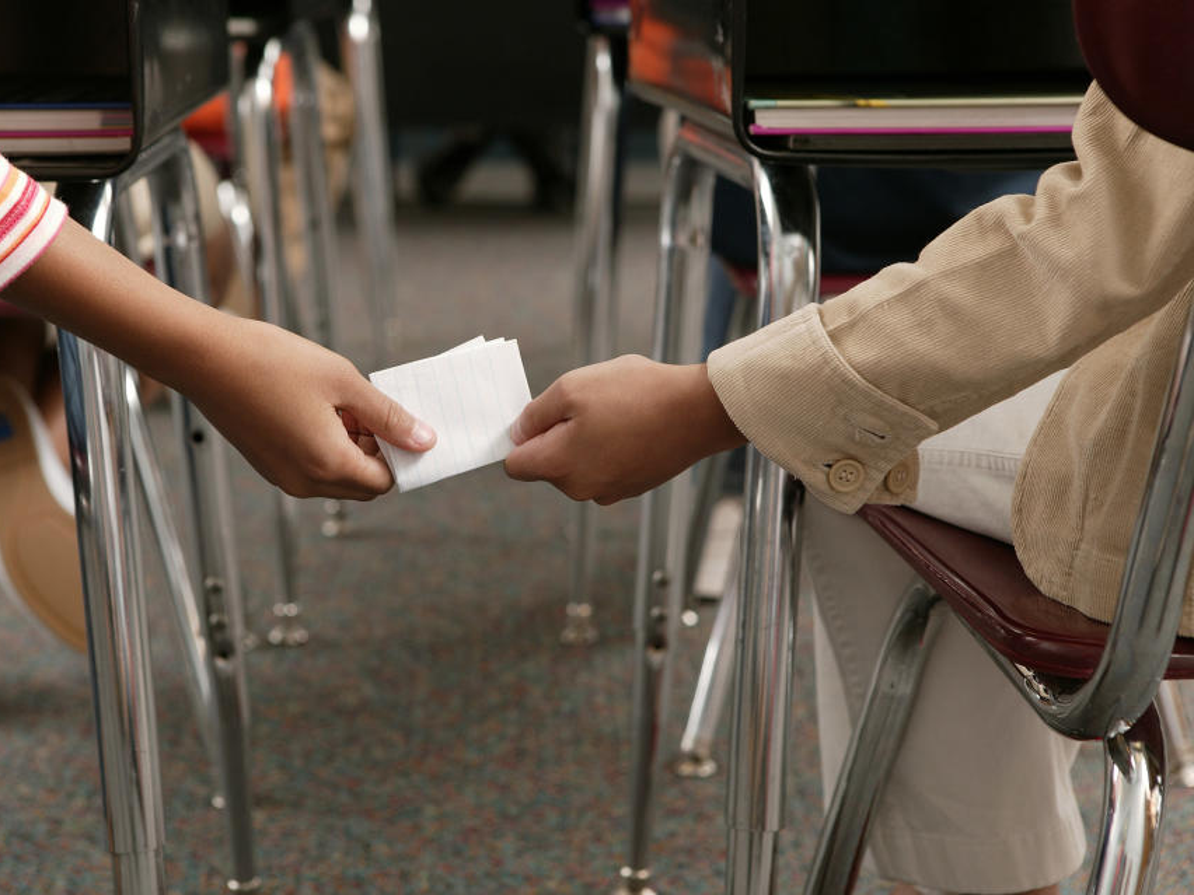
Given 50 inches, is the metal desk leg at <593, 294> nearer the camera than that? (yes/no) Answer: no
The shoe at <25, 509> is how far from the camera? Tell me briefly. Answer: 64.1 inches from the camera.
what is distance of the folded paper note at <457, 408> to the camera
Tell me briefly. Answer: 41.8 inches, roughly.
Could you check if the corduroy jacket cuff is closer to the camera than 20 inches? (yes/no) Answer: no
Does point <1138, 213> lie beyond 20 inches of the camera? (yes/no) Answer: yes
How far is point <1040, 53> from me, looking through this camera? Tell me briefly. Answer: Estimated at 44.4 inches.
